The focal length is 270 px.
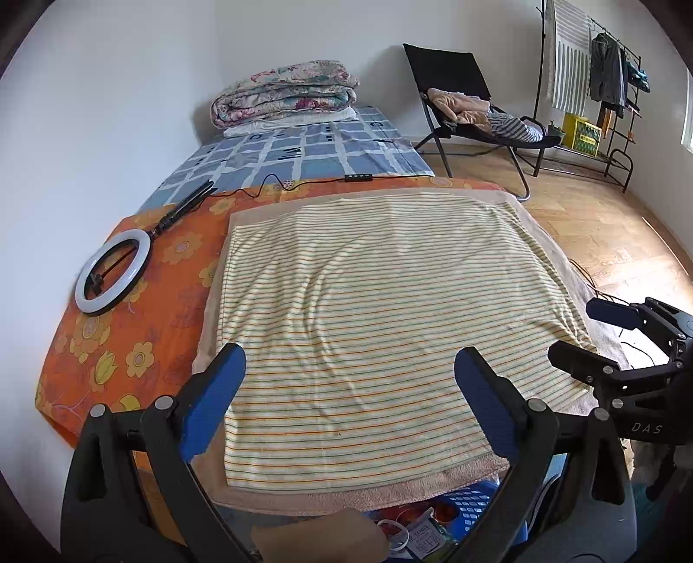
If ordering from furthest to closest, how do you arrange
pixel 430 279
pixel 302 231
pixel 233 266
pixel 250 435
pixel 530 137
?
pixel 530 137, pixel 302 231, pixel 233 266, pixel 430 279, pixel 250 435

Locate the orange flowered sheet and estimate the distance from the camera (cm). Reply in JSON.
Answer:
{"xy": [130, 329], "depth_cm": 34.3}

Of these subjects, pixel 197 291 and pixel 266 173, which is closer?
pixel 197 291

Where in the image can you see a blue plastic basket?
[472, 513]

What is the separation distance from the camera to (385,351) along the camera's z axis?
30.5 cm

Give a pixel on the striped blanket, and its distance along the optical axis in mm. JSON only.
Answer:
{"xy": [381, 312], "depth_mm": 345}

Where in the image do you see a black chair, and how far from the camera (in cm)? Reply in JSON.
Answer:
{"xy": [449, 73], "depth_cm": 123.1}

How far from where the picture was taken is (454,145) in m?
1.701

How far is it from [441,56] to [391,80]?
0.392m

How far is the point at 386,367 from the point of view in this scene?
29.1 cm

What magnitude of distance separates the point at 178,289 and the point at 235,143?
95.0cm

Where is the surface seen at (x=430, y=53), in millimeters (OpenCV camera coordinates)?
(533, -1418, 1218)

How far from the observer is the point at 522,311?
1.092 feet

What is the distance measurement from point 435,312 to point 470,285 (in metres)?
0.081

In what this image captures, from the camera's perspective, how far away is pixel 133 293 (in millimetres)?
399

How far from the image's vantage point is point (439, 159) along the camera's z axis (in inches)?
59.79

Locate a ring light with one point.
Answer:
(111, 271)

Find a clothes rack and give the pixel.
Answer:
(623,47)

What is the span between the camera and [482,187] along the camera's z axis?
63.4 cm

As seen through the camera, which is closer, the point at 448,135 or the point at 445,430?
the point at 445,430

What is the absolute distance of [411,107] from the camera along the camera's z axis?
61.84 inches

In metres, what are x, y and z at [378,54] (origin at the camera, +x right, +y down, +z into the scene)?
(0.203, -1.435, 1.309)

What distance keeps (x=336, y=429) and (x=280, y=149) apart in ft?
3.169
